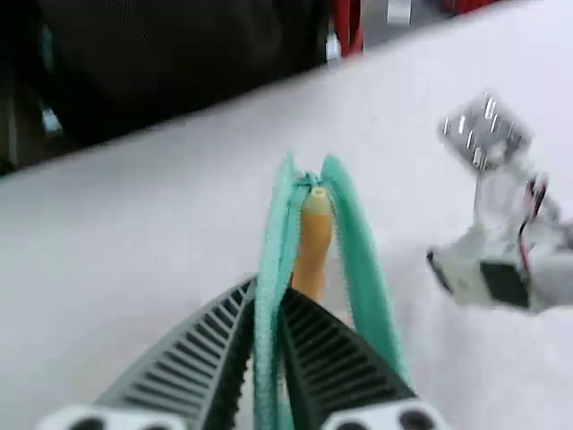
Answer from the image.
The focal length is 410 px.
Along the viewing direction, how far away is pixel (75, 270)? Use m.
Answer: approximately 0.388 metres
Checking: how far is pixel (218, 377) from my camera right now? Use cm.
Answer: approximately 9.1 centimetres
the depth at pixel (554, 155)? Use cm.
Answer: approximately 43.7 centimetres
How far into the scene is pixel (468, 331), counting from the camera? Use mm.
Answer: approximately 346 millimetres
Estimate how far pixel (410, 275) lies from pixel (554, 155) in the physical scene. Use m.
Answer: approximately 0.221 metres
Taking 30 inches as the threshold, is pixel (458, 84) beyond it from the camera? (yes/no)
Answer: no
